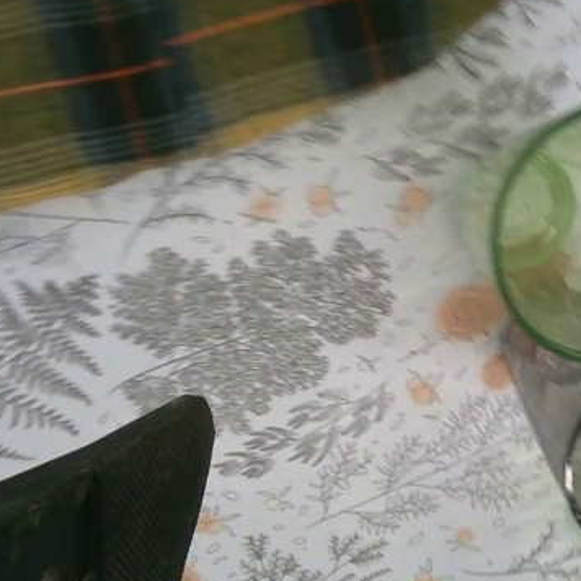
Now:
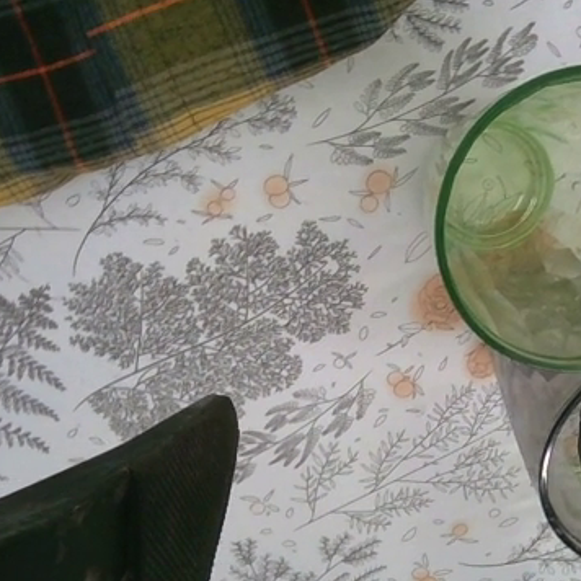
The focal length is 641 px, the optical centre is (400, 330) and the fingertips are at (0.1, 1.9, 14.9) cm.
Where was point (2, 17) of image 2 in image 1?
[91, 24]
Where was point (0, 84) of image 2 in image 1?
[82, 83]
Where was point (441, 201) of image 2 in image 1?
[495, 206]
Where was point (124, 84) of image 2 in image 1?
[195, 91]
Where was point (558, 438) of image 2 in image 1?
out of view
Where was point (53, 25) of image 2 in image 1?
[136, 34]
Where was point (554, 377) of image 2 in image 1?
[580, 379]
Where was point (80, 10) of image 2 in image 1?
[163, 22]
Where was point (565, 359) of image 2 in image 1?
out of view
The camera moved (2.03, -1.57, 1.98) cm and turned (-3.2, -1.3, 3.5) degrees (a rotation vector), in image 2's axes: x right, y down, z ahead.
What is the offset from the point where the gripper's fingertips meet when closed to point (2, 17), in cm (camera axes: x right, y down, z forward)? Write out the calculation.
Match in image 1: (91, 24)
Lens distortion: small
With the camera's turn undone = (91, 24) rotated by (3.2, 1.3, -3.5) degrees = (81, 2)
Parallax in x = 81 − 2 = 79 px
Pixels from centre = 81 − 400 = -319 px
Depth = (focal length × move right − pixels from centre × move ahead) / parallax = (641 × 2.03 − (-319) × 1.98) / 79 = (1301.23 − (-631.62)) / 79 = 1932.85 / 79 = 24.5 cm
Right of the camera ≈ -15.4 cm
Down from the camera ≈ -12.1 cm
From the fingertips = (right, down, depth) − fingertips = (-15.4, -12.1, 24.5) − (0.1, 1.9, 14.9) = (-15.5, -14.0, 9.6) cm
Between the fingers? no
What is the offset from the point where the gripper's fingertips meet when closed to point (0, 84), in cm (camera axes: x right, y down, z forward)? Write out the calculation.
Match in image 1: (82, 83)
Lens distortion: small
With the camera's turn undone = (82, 83) rotated by (3.2, 1.3, -3.5) degrees = (77, 64)
Parallax in x = 77 − 0 = 77 px
Pixels from centre = 77 − 400 = -323 px
Depth = (focal length × move right − pixels from centre × move ahead) / parallax = (641 × 2.03 − (-323) × 1.98) / 77 = (1301.23 − (-639.54)) / 77 = 1940.77 / 77 = 25.2 cm
Right of the camera ≈ -15.9 cm
Down from the camera ≈ -9.8 cm
From the fingertips = (right, down, depth) − fingertips = (-15.9, -9.8, 25.2) − (0.1, 1.9, 14.9) = (-16.0, -11.7, 10.3) cm
Between the fingers? no
